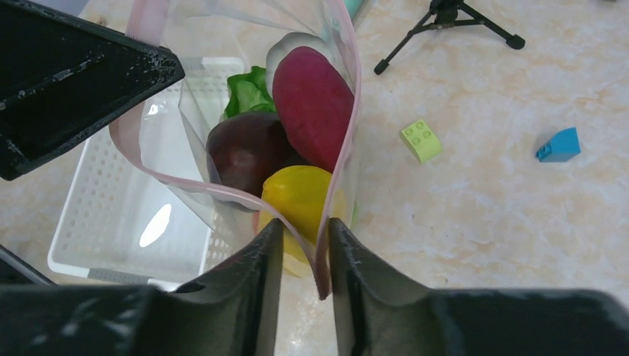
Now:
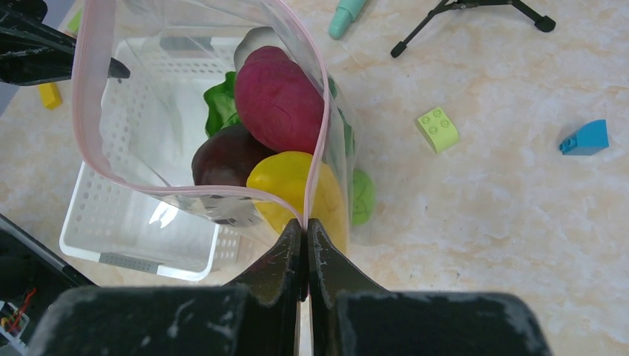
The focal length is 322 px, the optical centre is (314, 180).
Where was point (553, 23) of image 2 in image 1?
[523, 41]
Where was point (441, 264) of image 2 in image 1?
[430, 271]
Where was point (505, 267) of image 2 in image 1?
[491, 272]
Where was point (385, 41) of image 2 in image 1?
[368, 60]
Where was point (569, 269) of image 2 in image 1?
[552, 272]
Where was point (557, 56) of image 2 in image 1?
[529, 71]
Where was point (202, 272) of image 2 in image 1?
hidden
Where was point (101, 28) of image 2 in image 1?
moved
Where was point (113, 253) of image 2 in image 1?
[103, 268]
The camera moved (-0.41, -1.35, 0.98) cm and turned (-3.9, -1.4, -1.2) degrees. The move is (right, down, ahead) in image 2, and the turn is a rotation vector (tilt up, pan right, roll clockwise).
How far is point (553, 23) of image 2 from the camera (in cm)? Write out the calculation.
Match in image 1: (523, 41)
Lens distortion: small
With the camera's turn undone = (523, 41) rotated by (3.9, 1.4, 1.2) degrees = (545, 16)
Shift in x = 545 - 553 = -8 px, too small to triangulate
Estimated depth ≈ 39.6 cm
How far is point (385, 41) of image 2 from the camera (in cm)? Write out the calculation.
Match in image 1: (368, 60)
Lens distortion: small
With the camera's turn undone = (368, 60) rotated by (3.9, 1.4, 1.2) degrees = (381, 35)
Shift in y = 35 - 41 = -6 px, too small to triangulate
Estimated depth ≈ 45.2 cm
